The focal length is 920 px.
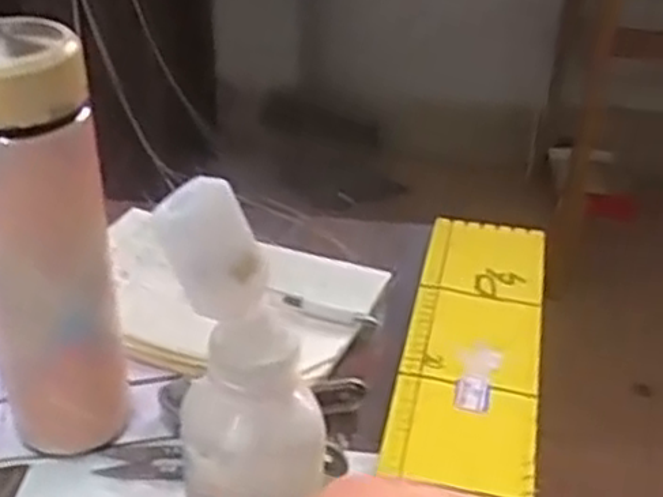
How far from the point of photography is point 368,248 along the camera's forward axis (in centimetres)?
65.3

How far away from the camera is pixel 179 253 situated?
0.357m

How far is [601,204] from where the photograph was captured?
87.76 inches

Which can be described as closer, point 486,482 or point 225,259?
point 225,259

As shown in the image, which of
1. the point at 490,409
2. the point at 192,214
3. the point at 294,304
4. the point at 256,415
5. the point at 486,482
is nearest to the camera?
the point at 192,214

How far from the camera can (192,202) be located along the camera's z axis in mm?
352

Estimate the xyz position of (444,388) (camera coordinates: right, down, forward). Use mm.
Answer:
(66, 82, 532)

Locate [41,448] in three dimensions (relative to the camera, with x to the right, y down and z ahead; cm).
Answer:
(-15.6, 10.8, 49.2)

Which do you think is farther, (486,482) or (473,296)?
(473,296)

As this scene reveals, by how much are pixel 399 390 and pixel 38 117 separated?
0.255 metres

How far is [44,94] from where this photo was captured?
0.388 m

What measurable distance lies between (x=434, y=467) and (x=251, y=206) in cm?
23.8

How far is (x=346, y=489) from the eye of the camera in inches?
6.97

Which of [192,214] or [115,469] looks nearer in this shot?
[192,214]

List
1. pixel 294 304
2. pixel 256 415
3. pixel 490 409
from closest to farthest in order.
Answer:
pixel 256 415 < pixel 490 409 < pixel 294 304

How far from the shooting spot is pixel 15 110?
0.383 metres

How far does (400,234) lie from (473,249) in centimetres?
5.9

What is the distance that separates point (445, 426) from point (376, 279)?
0.163 metres

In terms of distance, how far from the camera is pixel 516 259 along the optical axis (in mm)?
643

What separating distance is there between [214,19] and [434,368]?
151.6 centimetres

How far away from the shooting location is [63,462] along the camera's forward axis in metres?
0.489

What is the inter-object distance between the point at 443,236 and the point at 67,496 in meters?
0.317

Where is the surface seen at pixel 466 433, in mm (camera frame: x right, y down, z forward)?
(74, 101, 498)
